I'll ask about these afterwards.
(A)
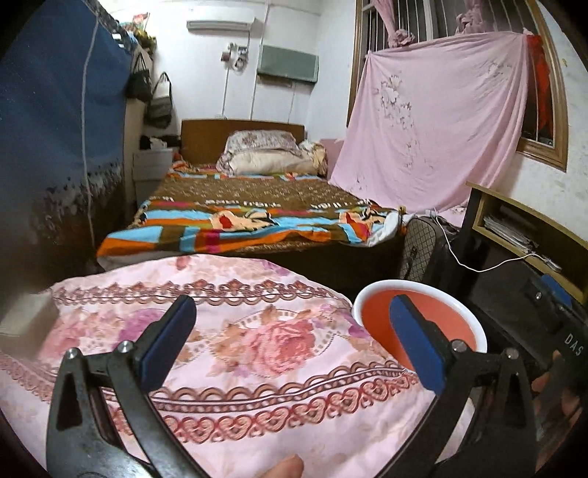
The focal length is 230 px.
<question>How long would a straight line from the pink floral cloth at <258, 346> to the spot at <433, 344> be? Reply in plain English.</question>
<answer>I'd say 194 mm.</answer>
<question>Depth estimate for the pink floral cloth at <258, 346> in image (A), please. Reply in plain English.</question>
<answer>Roughly 218 mm.</answer>
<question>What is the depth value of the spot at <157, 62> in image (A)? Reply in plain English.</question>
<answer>The depth is 1639 mm.</answer>
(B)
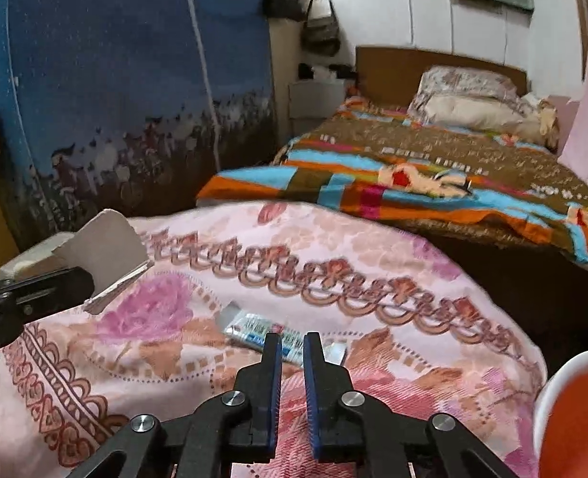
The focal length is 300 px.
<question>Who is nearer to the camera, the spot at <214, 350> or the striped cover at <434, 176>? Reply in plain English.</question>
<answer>The spot at <214, 350> is in front.</answer>
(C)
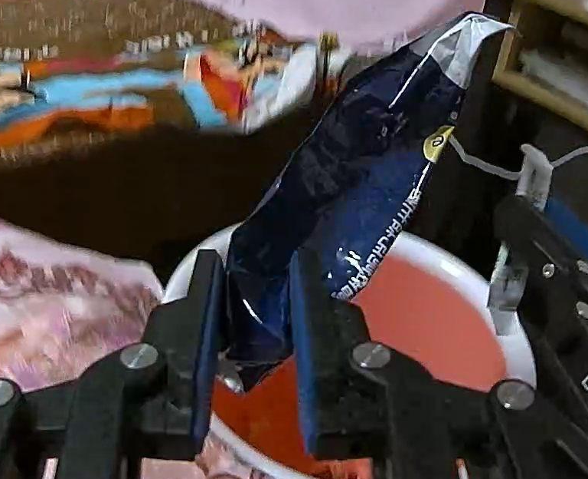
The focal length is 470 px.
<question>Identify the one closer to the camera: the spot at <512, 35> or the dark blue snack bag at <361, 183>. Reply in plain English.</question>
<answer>Closer: the dark blue snack bag at <361, 183></answer>
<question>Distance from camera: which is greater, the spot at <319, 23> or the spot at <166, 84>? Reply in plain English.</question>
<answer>The spot at <319, 23> is the farther one.</answer>
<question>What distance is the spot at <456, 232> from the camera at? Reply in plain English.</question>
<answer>The depth is 874 mm.</answer>
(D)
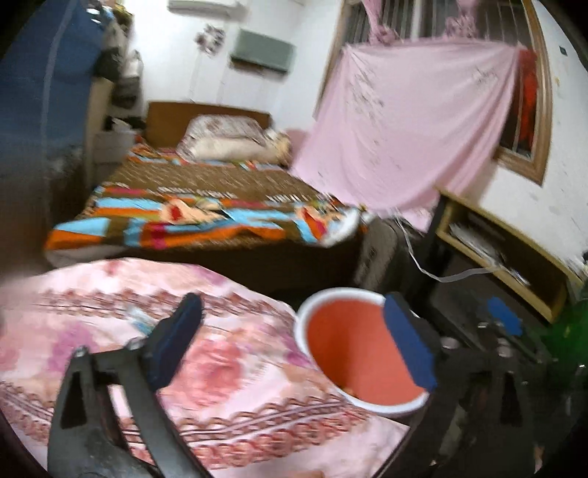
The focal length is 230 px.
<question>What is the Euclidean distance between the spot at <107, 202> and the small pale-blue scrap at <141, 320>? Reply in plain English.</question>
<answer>Best guess: 720 mm.</answer>
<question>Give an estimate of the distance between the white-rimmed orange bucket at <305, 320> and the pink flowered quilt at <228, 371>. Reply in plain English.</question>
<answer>They're about 172 mm apart.</answer>
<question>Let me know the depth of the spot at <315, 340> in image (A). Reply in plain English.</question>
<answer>Roughly 229 mm.</answer>
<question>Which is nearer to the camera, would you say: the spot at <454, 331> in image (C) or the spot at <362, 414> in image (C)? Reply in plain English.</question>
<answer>The spot at <362, 414> in image (C), by the look of it.</answer>
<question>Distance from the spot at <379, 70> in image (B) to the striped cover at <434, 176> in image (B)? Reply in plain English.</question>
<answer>roughly 1725 mm</answer>
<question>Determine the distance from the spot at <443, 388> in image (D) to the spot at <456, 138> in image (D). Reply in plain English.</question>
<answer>approx 1153 mm</answer>
